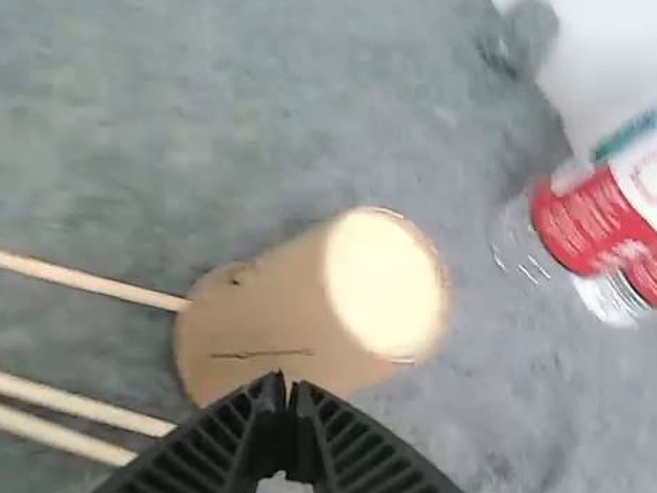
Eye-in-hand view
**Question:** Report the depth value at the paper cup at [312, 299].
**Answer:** About 17.1 cm

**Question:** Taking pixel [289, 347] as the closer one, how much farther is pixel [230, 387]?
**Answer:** About 3.0 cm

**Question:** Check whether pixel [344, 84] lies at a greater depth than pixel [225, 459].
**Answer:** Yes

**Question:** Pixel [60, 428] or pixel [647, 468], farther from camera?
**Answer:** Pixel [647, 468]

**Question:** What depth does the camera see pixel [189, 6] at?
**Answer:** About 31.6 cm

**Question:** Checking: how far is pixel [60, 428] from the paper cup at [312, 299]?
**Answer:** About 10.8 cm

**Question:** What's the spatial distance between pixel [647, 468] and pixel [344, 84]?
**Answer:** About 27.3 cm

